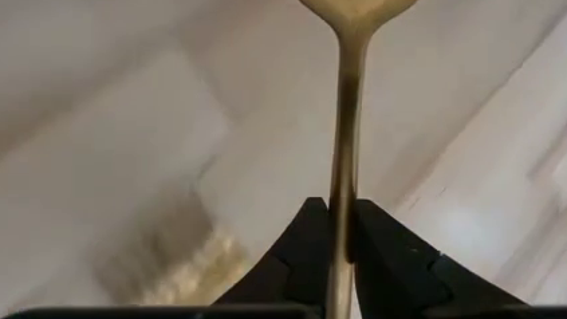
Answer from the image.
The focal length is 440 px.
Taking depth into account, what's the distance between point (98, 24) and point (475, 144) (cm)? Leave out the unit.
22.0
Taking 32cm as the threshold, is point (98, 24) beyond it from the camera? Answer yes or no.
No.
Point (475, 144) is how far from the camera (cm)? Leave out the unit.
26.5
camera to point (224, 211) distance pls
Give it in cm. Leave out the unit.
18.6
I'd like to know how much farther point (508, 196) is than point (28, 153) from where the camera is. Give it in cm. Leave out the unit.
14.5
Does point (82, 109) sit beyond the 8cm mark from the camera? Answer yes or no.
Yes.
Give me the range from the camera to point (556, 264). Give it in cm. Leave out the unit.
34.1
